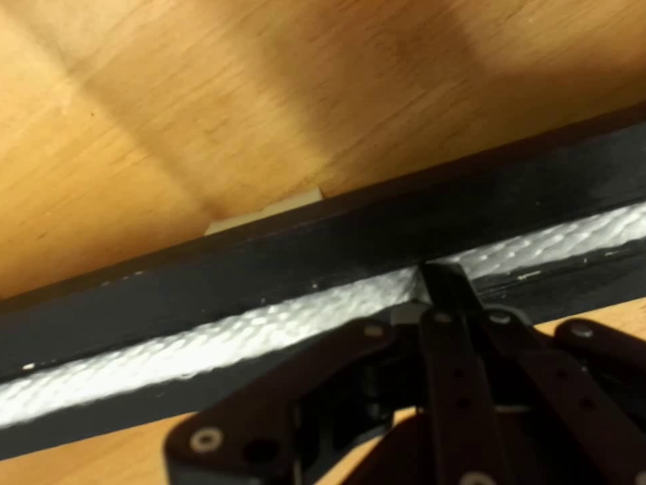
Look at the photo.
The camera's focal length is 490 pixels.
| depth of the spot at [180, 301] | 7 inches |
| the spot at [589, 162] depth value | 6 inches |
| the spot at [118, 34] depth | 7 inches |
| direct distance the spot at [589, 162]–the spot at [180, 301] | 6 inches |
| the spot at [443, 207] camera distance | 6 inches |
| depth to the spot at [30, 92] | 8 inches |
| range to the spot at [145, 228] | 9 inches |
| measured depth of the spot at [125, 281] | 7 inches |
